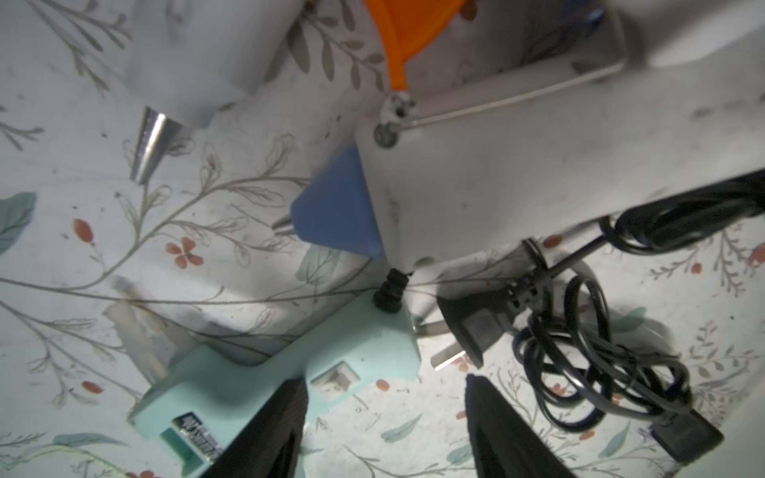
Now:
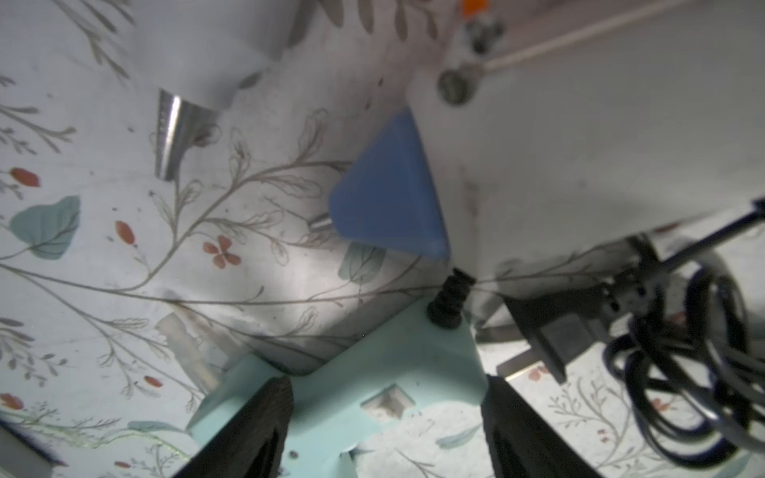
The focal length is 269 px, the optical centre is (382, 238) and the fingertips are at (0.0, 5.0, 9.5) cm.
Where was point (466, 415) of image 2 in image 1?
[408, 407]
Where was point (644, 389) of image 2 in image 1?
[541, 372]
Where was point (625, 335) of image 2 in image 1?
[525, 328]
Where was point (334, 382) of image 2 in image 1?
[283, 369]
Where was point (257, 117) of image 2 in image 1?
[230, 135]
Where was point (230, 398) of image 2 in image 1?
[180, 383]
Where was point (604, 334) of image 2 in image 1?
[509, 326]
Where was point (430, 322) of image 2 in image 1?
[375, 306]
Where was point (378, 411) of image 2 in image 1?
[326, 386]
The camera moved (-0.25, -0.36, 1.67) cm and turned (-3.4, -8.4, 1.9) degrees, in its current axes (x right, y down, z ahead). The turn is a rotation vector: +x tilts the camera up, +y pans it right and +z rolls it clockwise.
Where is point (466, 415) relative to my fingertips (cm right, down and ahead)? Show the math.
In image 1: (408, 407)
Lens distortion: small
With the camera's turn undone = (408, 407) rotated by (3.4, 8.4, -1.9) degrees = (452, 388)
Shift in y = 388 - 415 = -27 px
Pixels from centre = 388 - 238 = 150 px
Depth = (focal length · move down - pixels from centre · move ahead) / shift = (269 · (-0.36) - 150 · 1.67) / (-27) = (-96.84 - 250.5) / (-27) = -347.34 / (-27) = 12.9 cm
Right of the camera ≈ 4.0 cm
Down from the camera ≈ 8.0 cm
From the fingertips = (right, down, depth) - fingertips = (4.0, 8.0, 12.9) - (0.0, 5.0, 9.5) = (4.0, 3.0, 3.4) cm
Would the fingertips close on that exact spot? no
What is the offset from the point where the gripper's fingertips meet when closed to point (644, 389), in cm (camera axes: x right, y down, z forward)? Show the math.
In image 1: (541, 372)
Lens distortion: small
With the camera's turn undone = (541, 372) rotated by (3.4, 8.4, -1.9) degrees = (599, 359)
Shift in x = 599 - 644 = -45 px
Pixels from centre = 599 - 382 = 217 px
Depth = (focal length · move right - pixels from centre · move ahead) / shift = (269 · (-0.25) - 217 · 1.67) / (-45) = (-67.25 - 362.39) / (-45) = -429.64 / (-45) = 9.5 cm
Right of the camera ≈ 9.3 cm
Down from the camera ≈ 5.0 cm
From the fingertips = (right, down, depth) - fingertips = (9.3, 5.0, 9.5) - (0.0, 5.0, 9.5) = (9.3, 0.0, 0.0) cm
Would the fingertips close on that exact spot? no
